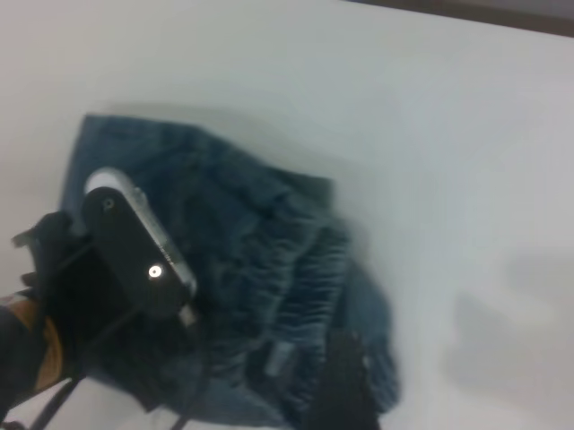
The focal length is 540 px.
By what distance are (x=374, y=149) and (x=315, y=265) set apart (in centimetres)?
10.8

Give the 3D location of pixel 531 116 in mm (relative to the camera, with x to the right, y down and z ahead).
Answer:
(181, -75, 399)

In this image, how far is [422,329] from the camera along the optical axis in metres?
0.395

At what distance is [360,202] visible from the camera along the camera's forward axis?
422 millimetres

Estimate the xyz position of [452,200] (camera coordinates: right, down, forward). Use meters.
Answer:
(0.126, -0.015, 0.405)

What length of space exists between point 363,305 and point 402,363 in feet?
0.161

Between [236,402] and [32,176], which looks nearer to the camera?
[236,402]

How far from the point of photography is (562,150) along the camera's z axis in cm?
39.0

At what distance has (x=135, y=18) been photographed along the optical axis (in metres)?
0.503

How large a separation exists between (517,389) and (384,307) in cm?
10.3

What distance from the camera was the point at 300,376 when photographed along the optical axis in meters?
0.384

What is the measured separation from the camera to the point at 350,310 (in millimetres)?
400

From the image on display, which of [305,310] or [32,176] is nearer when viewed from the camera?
[305,310]

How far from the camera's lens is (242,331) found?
38.0 centimetres

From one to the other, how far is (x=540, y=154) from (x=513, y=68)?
68 millimetres

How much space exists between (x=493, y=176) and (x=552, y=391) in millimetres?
153

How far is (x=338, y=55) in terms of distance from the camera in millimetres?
446

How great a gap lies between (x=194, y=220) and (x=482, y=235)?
0.685 ft

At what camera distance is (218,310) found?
383 millimetres

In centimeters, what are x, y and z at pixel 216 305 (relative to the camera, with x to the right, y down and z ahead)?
(-4.6, 6.1, 38.4)
